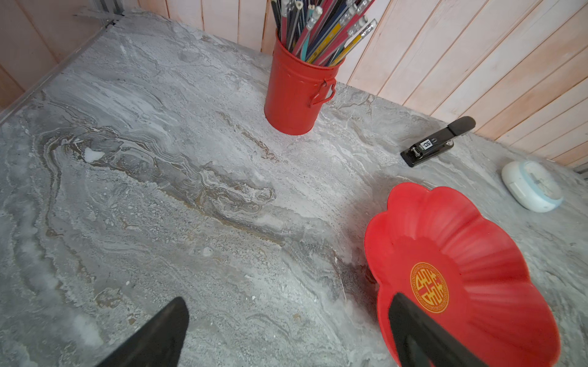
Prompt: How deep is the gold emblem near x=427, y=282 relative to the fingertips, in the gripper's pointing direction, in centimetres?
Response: 13.3 cm

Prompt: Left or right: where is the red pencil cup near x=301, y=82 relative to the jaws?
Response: right

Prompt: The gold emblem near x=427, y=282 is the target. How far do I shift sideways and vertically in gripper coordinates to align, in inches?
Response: right by 7.5 in, then down by 5.6 in

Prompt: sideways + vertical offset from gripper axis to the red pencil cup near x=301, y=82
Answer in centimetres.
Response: right by 1.9 cm, then up by 8.4 cm

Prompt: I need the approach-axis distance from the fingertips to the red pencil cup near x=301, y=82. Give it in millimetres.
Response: 221 mm

